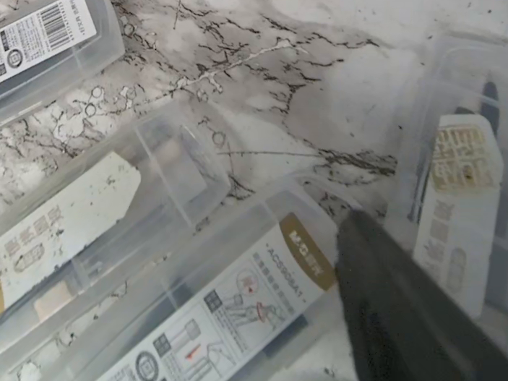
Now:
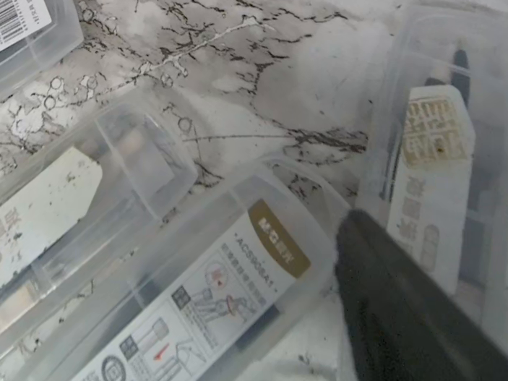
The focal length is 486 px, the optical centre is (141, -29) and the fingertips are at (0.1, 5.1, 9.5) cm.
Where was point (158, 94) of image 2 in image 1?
[194, 108]
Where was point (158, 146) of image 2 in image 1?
[193, 157]
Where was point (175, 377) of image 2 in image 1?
[206, 377]
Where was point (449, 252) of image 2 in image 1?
[476, 276]
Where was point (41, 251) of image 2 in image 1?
[81, 248]
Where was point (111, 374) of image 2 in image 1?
[145, 369]
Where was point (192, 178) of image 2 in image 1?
[225, 190]
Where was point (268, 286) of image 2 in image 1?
[297, 296]
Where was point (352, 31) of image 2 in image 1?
[383, 58]
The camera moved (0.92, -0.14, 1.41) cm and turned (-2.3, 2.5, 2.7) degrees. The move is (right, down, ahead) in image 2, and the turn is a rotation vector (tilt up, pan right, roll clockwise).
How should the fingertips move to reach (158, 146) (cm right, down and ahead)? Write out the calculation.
Same point in image 1: (193, 157)
Lens distortion: small
With the camera's turn undone = (193, 157) rotated by (2.3, -2.5, -2.7) degrees = (179, 132)
Disparity in x = 179 - 158 = 21 px
Pixels from centre = 179 - 141 = 38 px
Depth = (focal length * move right - pixels from centre * move ahead) / disparity = (486 * 0.92 - 38 * 1.41) / 21 = (447.12 - 53.58) / 21 = 393.54 / 21 = 18.7 cm
Right of the camera: about 0.7 cm
Down from the camera: about 6.3 cm
From the fingertips = (right, down, depth) - fingertips = (0.7, 6.3, 18.7) - (0.1, 5.1, 9.5) = (0.6, 1.2, 9.2) cm
Would the fingertips close on that exact spot? no
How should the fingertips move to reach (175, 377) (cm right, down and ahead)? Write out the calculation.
Same point in image 1: (206, 377)
Lens distortion: small
With the camera's turn undone = (206, 377) rotated by (2.3, -2.5, -2.7) degrees = (201, 340)
Disparity in y = 340 - 377 = -37 px
Pixels from centre = 340 - (-29) = 369 px
Depth = (focal length * move down - pixels from centre * move ahead) / disparity = (486 * (-0.14) - 369 * 1.41) / (-37) = (-68.04 - 520.29) / (-37) = -588.33 / (-37) = 15.9 cm
Right of the camera: about 1.1 cm
Down from the camera: about 12.4 cm
From the fingertips = (right, down, depth) - fingertips = (1.1, 12.4, 15.9) - (0.1, 5.1, 9.5) = (1.0, 7.3, 6.4) cm
Would the fingertips close on that exact spot? no
